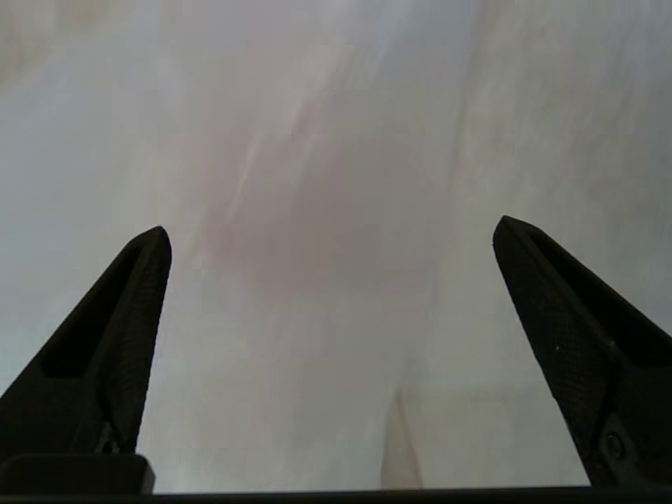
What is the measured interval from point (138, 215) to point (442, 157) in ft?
0.688

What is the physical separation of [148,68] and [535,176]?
24.8 cm

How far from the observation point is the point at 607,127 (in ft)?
0.857

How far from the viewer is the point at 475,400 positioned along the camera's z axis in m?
0.336

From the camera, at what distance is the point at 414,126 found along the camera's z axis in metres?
0.276

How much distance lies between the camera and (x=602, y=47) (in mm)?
251

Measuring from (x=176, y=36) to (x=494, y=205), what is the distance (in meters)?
0.221

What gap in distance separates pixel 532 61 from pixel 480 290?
136 millimetres

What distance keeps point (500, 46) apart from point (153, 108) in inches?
8.37

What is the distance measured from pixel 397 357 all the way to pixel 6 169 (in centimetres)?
33.0

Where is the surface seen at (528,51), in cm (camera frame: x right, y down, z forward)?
(10.2, -10.7, 25.6)

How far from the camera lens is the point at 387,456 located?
14.68 inches

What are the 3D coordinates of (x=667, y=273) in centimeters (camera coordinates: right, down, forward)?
(18.8, 1.2, 28.0)

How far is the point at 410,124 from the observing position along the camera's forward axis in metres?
0.275

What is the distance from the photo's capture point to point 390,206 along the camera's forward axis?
292mm

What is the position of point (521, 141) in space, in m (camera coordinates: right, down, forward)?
(0.104, -0.062, 0.270)

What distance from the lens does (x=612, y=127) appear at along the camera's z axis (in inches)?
10.26

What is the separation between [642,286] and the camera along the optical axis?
285 mm
